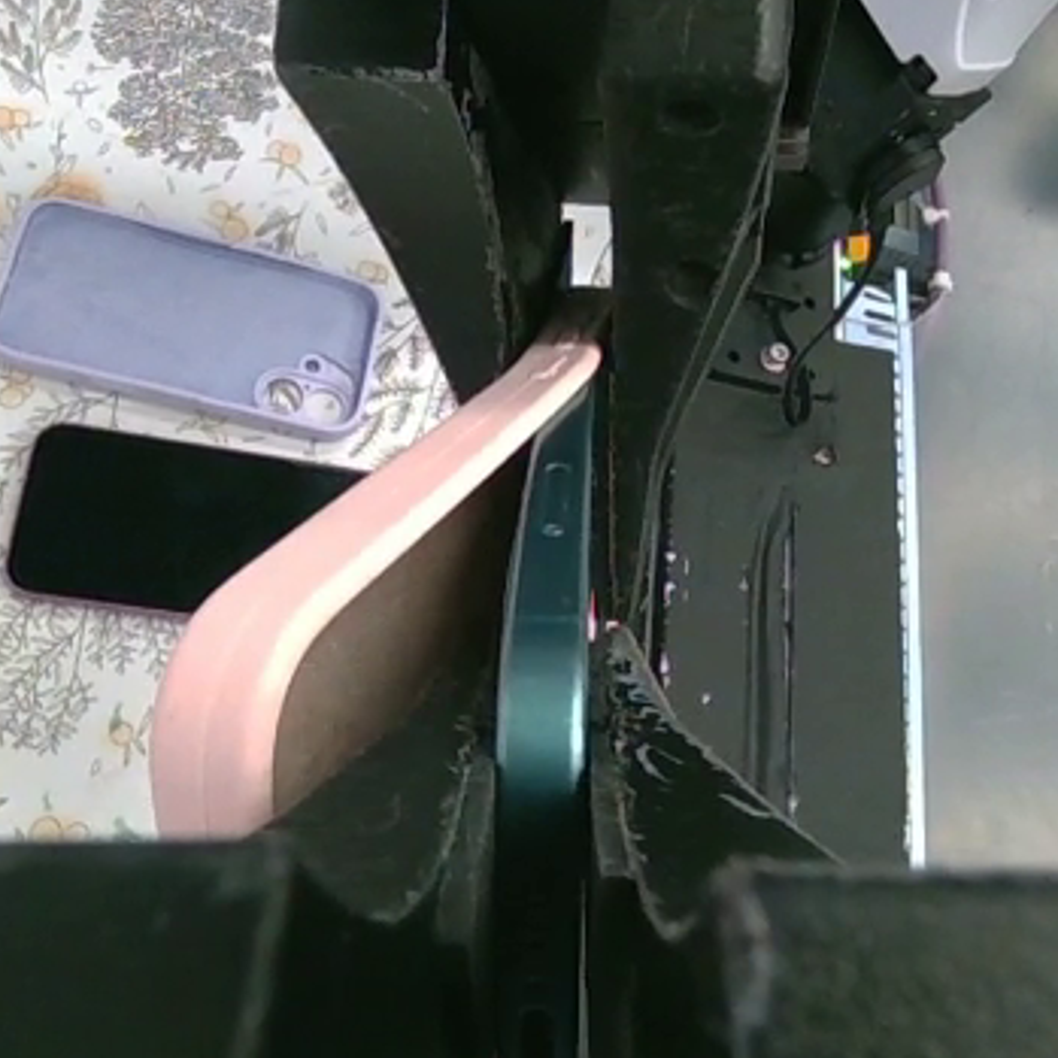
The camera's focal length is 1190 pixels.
Q: Whats the length of the lavender case seen at column 125, row 307
I need it in centimeters. Roughly is fine.
A: Looks like 15 centimeters.
Q: Give me the range from the camera to the pink case seen at column 307, row 656. I need it in centimeters. Roughly is fine.
A: It's about 10 centimeters away.
Q: distance camera the dark phone seen at column 125, row 519
I need it in centimeters. Roughly is fine.
A: Somewhere near 45 centimeters.
